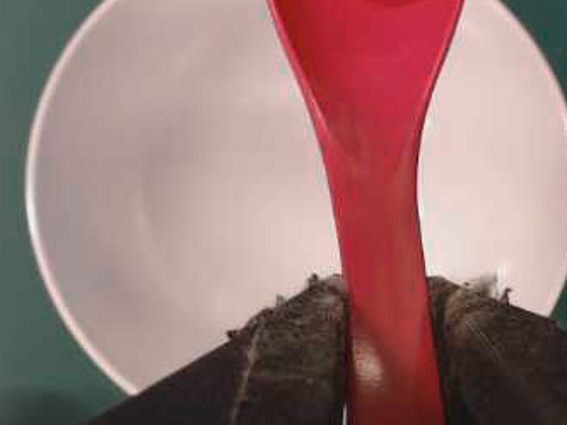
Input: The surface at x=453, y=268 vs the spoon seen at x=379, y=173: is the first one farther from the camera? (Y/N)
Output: Y.
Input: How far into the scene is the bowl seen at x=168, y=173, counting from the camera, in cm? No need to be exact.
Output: Roughly 35 cm.
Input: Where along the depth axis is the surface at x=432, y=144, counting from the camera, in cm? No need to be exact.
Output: Roughly 35 cm.
